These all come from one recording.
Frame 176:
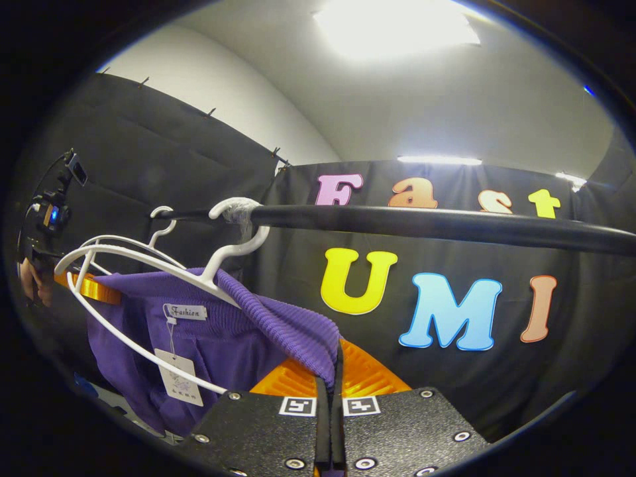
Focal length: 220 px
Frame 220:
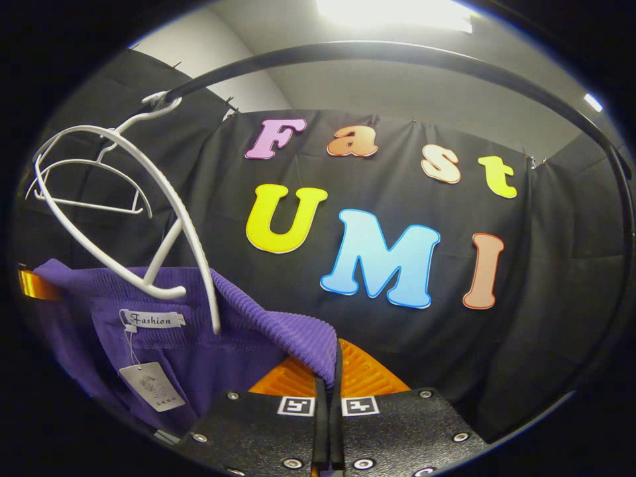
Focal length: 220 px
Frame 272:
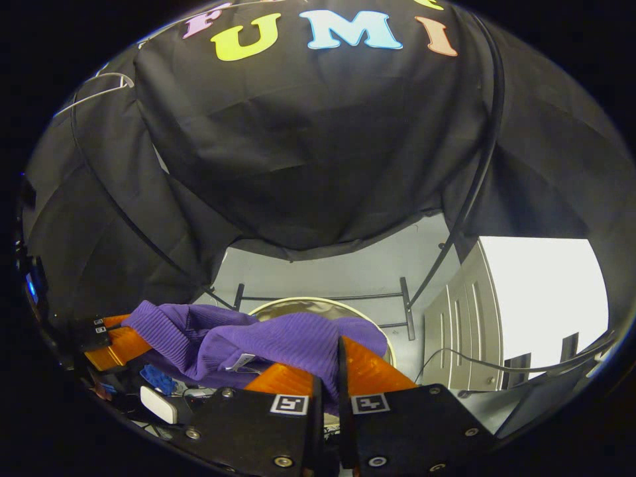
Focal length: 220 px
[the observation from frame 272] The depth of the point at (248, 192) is 0.891 m.
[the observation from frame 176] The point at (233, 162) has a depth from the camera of 1.187 m.
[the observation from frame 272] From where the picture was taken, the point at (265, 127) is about 0.690 m away.
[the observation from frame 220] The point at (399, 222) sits 0.649 m from the camera.
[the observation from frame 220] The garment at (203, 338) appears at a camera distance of 0.157 m.
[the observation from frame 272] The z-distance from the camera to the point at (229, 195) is 0.902 m.
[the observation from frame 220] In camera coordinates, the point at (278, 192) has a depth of 0.821 m.
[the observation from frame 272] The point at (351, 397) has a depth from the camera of 0.063 m.
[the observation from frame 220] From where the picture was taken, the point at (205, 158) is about 0.948 m away.
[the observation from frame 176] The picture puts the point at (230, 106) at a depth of 1.211 m.
